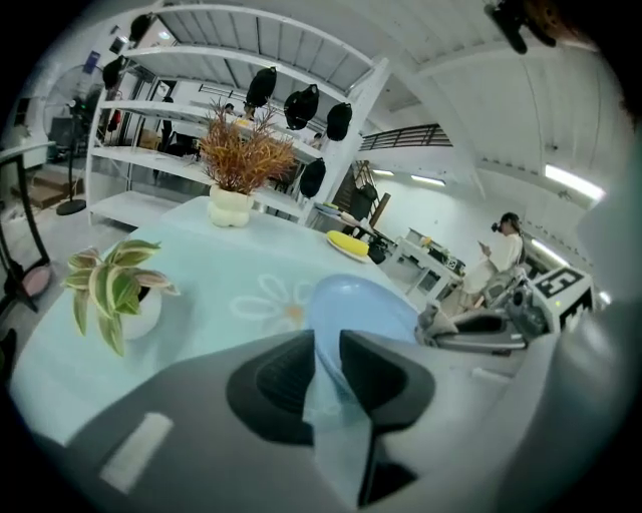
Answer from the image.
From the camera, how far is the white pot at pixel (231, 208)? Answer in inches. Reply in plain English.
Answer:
From the viewpoint of this photo, the white pot at pixel (231, 208) is 11.3 inches away.
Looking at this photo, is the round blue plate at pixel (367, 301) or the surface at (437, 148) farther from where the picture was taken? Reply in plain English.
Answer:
Seen from the camera, of the round blue plate at pixel (367, 301) and the surface at (437, 148) the further one is the surface at (437, 148).
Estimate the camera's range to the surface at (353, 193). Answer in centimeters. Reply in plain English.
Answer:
Relative to the camera, the surface at (353, 193) sits at a depth of 157.7 centimeters.
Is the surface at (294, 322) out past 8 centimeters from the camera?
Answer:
yes
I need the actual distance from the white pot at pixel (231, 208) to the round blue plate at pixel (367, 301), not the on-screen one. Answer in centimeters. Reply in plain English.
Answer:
In the real scene, the white pot at pixel (231, 208) and the round blue plate at pixel (367, 301) are separated by 34.7 centimeters, point to point.
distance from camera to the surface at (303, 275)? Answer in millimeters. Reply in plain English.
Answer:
From the lens, the surface at (303, 275) is about 289 millimeters away.
